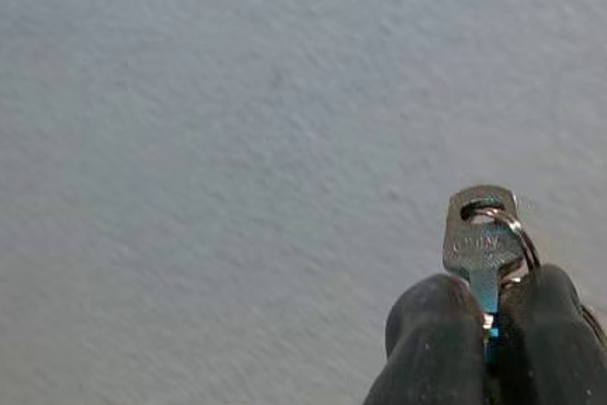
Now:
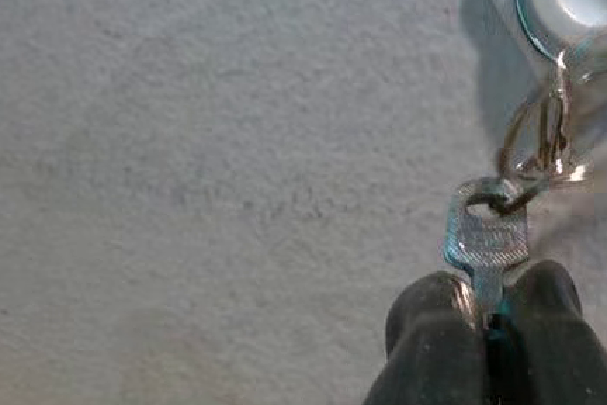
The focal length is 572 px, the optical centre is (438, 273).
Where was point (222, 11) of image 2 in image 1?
[212, 397]
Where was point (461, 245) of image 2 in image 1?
moved
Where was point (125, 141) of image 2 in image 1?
out of view
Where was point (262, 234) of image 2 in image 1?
out of view
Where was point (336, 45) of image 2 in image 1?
out of view
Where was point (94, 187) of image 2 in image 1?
out of view
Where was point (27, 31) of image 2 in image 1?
out of view
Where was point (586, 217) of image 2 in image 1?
out of view
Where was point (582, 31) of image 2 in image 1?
out of view
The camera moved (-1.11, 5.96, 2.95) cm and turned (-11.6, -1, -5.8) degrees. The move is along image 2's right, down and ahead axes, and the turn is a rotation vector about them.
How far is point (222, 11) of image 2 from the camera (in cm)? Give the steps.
Same point in image 1: (212, 397)
Lens distortion: small
Without the rotation = (212, 397) rotated by (11.6, 1, 5.8) degrees = (222, 257)
Disparity in y = 257 - 11 = 246 px
Pixels from centre = 257 - 273 = -16 px
Depth = (focal length · move down - pixels from centre · move ahead) / disparity = (572 · 5.96 - (-16) · 2.95) / 246 = (3409.12 - (-47.2)) / 246 = 3456.32 / 246 = 14.1 cm
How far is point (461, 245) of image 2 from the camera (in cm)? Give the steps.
Same point in image 1: it moved, so can't triangulate
Depth ≈ 11.8 cm
